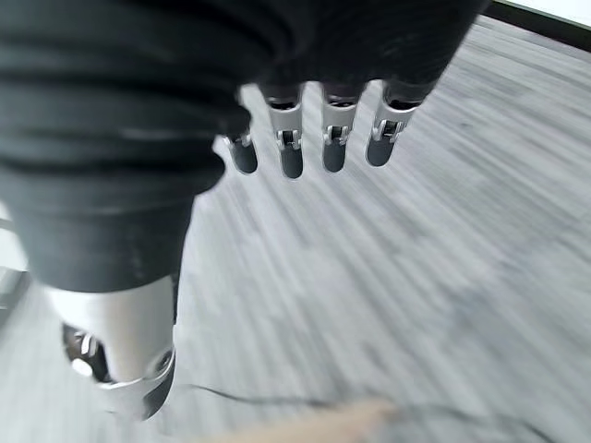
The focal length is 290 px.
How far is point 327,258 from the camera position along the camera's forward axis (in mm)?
707

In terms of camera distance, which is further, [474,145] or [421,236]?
[474,145]

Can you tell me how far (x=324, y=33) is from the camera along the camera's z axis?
57 mm

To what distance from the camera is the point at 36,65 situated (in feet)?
0.10

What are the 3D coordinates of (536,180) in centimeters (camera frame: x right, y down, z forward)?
(55.2, -12.3, 63.2)

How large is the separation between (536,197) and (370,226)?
34.3 centimetres

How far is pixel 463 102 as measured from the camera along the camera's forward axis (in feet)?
2.60

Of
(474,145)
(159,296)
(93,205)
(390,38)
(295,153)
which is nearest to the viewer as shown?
(93,205)

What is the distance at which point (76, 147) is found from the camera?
0.05 m

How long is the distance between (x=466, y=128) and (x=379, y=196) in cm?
29.3

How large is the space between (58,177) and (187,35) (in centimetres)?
2.5

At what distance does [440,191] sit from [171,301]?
766mm

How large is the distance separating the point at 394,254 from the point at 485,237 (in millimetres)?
190

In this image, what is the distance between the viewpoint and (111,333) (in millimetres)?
79

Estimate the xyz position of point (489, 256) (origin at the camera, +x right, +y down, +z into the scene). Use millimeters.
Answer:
(424, 39, 598)

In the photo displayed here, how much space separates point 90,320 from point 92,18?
2.67 inches

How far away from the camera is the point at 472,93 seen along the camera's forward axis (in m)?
0.79

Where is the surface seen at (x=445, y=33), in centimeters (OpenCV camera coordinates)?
(3.4, -4.3, 6.1)

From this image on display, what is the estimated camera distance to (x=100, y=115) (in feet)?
0.11

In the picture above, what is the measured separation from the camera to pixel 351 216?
73.2cm

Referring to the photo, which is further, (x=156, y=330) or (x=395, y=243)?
(x=395, y=243)

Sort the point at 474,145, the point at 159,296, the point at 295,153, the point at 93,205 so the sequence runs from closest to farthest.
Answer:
the point at 93,205 → the point at 159,296 → the point at 295,153 → the point at 474,145

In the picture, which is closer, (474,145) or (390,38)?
(390,38)
